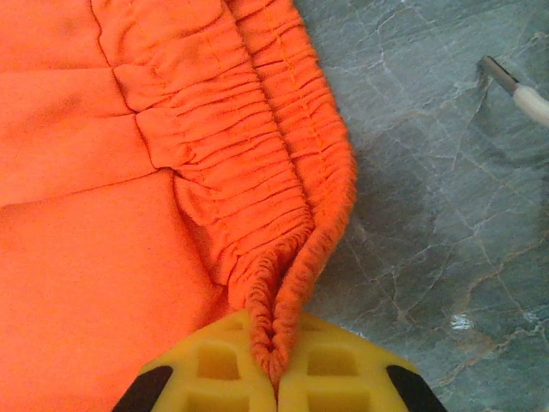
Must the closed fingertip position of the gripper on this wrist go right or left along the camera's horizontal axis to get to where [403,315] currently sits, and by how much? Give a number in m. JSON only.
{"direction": "right", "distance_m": 0.040}

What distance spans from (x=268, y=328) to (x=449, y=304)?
0.065m

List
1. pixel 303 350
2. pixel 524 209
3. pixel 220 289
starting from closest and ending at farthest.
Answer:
1. pixel 303 350
2. pixel 524 209
3. pixel 220 289

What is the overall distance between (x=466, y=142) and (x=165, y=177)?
0.313 ft

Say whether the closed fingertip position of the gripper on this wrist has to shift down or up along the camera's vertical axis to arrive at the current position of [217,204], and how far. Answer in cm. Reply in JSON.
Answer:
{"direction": "up", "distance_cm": 3.5}

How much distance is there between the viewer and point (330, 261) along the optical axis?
0.370 ft

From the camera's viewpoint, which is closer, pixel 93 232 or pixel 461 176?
pixel 461 176

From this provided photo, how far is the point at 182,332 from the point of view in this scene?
116 millimetres

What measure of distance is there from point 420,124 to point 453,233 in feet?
0.114

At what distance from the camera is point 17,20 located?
0.118 meters

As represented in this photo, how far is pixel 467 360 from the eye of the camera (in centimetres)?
10.4

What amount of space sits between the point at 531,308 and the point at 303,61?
0.101 m

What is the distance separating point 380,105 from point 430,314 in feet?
0.222

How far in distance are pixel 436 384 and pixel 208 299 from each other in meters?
0.080

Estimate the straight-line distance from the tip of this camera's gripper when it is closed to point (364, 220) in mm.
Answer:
43

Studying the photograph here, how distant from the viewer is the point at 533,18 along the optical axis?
90 mm

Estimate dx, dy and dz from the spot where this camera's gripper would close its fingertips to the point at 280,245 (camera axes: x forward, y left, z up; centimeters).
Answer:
(0.6, 0.0, 2.3)

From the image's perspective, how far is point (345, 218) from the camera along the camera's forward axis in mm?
97

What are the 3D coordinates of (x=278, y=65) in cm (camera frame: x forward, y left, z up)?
(10.7, 0.0, 4.4)

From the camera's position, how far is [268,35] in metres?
0.106

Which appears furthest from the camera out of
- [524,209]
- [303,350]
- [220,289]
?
[220,289]

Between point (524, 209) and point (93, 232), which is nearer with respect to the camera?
point (524, 209)

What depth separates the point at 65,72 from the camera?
0.379 ft

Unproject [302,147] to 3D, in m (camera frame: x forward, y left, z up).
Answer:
(0.107, -0.008, 0.018)

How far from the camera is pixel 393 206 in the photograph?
0.105 metres

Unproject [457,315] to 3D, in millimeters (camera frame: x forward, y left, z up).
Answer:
(104, -56, -35)

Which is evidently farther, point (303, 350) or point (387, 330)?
point (387, 330)
